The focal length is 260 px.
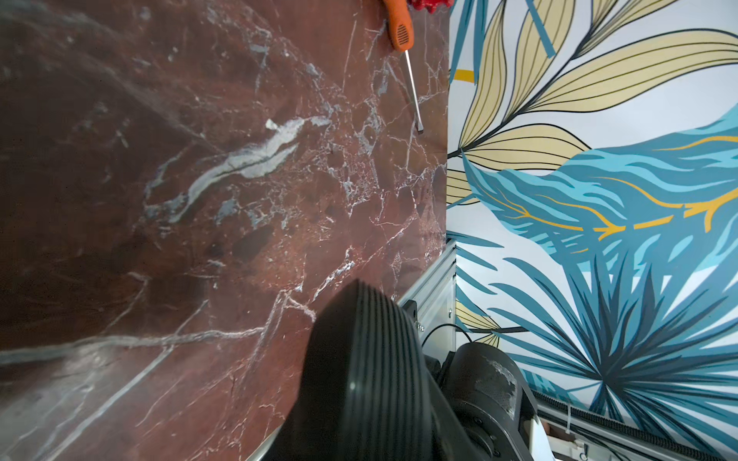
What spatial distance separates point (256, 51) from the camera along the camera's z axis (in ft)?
0.49

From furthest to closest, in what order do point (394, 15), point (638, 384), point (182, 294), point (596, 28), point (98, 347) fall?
point (638, 384)
point (596, 28)
point (394, 15)
point (182, 294)
point (98, 347)

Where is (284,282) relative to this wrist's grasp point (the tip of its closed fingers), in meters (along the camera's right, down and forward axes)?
(-0.059, -0.015, 0.087)

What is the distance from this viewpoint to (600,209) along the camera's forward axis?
0.40 meters

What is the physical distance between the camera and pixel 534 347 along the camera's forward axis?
1.674 ft

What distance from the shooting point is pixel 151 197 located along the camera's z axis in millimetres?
116

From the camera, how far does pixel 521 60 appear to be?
404 mm

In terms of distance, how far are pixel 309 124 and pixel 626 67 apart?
0.44 metres

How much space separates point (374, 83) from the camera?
25.1 centimetres

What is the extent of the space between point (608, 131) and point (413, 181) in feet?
0.96

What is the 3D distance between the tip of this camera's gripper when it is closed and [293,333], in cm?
11.6

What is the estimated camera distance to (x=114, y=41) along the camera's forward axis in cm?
10.2

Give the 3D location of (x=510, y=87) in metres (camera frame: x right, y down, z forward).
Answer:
(0.233, -0.217, 0.421)

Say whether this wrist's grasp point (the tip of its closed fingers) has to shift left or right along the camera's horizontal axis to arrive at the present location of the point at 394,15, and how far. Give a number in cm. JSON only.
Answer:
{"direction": "right", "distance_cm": 2.5}

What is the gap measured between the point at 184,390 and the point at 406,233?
0.27m

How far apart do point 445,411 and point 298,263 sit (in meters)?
0.14

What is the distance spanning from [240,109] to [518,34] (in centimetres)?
45.2

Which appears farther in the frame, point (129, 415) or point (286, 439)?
point (129, 415)

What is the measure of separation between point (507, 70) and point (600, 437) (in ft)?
2.04

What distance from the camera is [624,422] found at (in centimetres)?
45.2

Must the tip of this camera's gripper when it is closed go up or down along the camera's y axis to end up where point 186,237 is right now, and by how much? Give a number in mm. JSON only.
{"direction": "up", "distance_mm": 47}

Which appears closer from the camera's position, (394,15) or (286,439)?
(286,439)

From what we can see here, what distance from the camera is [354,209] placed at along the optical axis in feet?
0.80

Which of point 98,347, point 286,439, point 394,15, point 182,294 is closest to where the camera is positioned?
point 286,439

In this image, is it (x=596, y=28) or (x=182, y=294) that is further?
(x=596, y=28)

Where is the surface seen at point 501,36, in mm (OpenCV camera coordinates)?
(213, -288, 411)

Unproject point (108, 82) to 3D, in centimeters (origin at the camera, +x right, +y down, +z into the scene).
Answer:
(-10.3, -5.5, 10.2)
